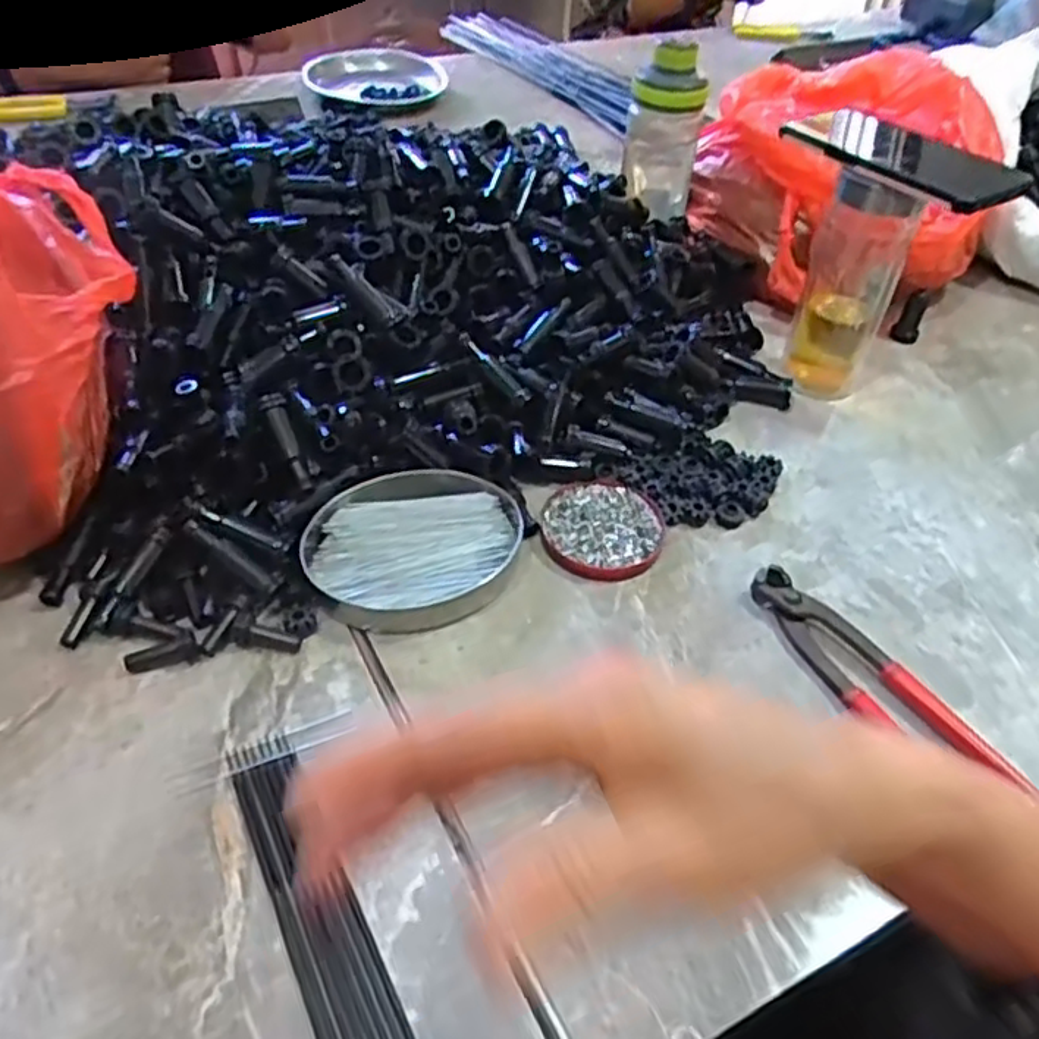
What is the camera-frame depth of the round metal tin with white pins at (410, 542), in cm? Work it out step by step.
Opposite edges: (299, 547), (520, 547)
Actual size across the view ~ 14.1 cm
Apparent size = 520 - 299 = 221 px
Focal length ~ 840 px
Distance = focal length * actual size / apparent size = 840 * 14.1 / 221 = 53.6 cm
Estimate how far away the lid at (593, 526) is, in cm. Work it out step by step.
Opposite edges: (539, 531), (664, 531)
Actual size across the view ~ 8.4 cm
Apparent size = 664 - 539 = 125 px
Distance = focal length * actual size / apparent size = 840 * 8.4 / 125 = 56.4 cm
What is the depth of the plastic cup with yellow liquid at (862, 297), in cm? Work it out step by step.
Opposite edges: (884, 184), (806, 393)
Actual size across the view ~ 17.5 cm
Apparent size = sqrt((884 - 806)**2 + (393 - 184)**2) = 223 px
Distance = focal length * actual size / apparent size = 840 * 17.5 / 223 = 65.9 cm
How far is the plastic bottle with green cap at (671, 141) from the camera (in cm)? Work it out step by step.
Opposite edges: (686, 40), (652, 218)
Actual size across the view ~ 17.1 cm
Apparent size = sqrt((686 - 652)**2 + (218 - 40)**2) = 181 px
Distance = focal length * actual size / apparent size = 840 * 17.1 / 181 = 79.4 cm
